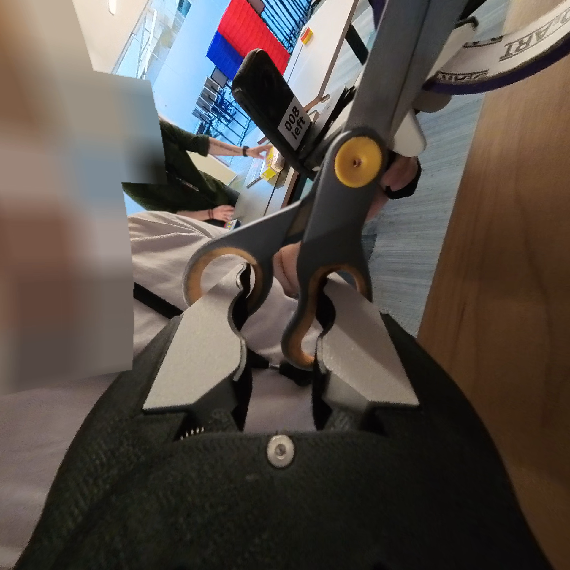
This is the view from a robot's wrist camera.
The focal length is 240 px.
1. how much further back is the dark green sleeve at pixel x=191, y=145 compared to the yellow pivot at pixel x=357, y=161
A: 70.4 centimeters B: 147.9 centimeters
B
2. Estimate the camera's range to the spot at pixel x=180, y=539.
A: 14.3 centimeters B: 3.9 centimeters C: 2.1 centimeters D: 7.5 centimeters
B
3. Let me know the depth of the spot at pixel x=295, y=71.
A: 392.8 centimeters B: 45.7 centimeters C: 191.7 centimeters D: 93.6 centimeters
C
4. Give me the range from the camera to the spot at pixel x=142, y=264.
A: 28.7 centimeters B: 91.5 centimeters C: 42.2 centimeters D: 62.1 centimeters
A
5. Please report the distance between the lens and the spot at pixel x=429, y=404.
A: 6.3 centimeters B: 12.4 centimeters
A
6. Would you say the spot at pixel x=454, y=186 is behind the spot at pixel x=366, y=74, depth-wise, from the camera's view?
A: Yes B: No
A
